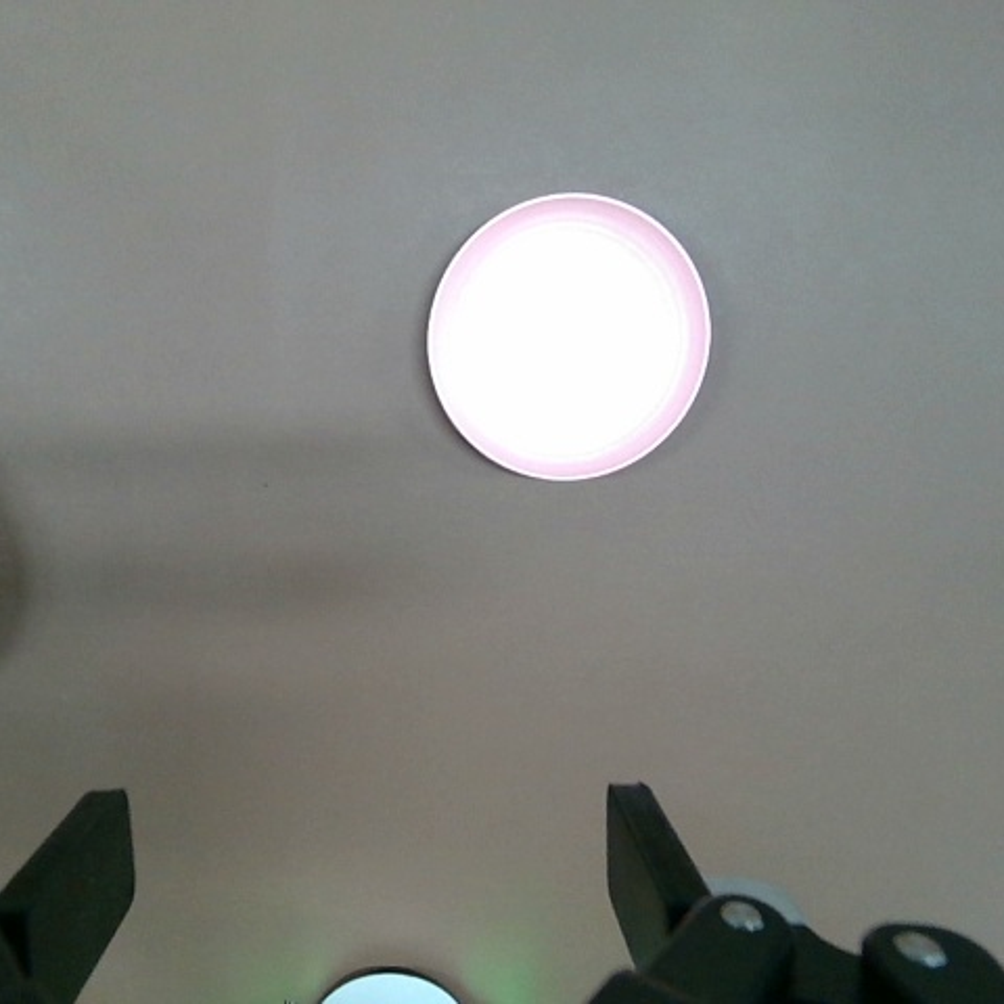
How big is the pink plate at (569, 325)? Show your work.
True size ≈ 19.7 cm
Edges: (467, 438), (670, 235)
Apparent size = √((670 − 467)² + (438 − 235)²) = 287 px
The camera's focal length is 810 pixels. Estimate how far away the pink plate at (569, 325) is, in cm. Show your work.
Distance = focal length × true size ÷ apparent size = 810 × 19.7 ÷ 287 = 55.6 cm
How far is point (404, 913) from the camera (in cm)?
68.9
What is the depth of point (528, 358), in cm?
58.2
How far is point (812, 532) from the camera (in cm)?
61.6
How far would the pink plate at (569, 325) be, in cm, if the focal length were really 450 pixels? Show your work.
Distance = focal length × true size ÷ apparent size = 450 × 19.7 ÷ 287 = 30.9 cm
